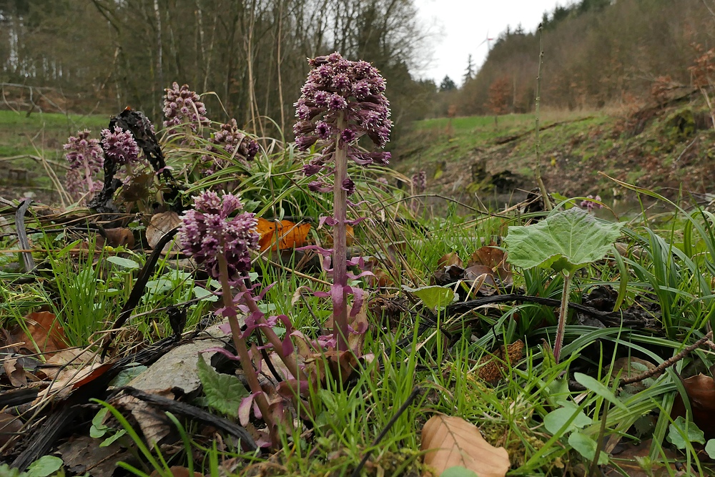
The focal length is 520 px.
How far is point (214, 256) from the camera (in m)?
0.332
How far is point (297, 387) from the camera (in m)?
0.372
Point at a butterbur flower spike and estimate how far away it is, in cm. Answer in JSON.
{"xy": [336, 140], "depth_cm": 41.7}
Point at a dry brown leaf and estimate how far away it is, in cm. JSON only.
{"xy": [147, 416], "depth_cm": 35.7}
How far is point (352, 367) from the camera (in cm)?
39.3
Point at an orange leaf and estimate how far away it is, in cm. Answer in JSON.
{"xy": [41, 333], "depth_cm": 51.7}
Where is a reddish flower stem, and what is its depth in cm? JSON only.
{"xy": [340, 242], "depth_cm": 40.7}
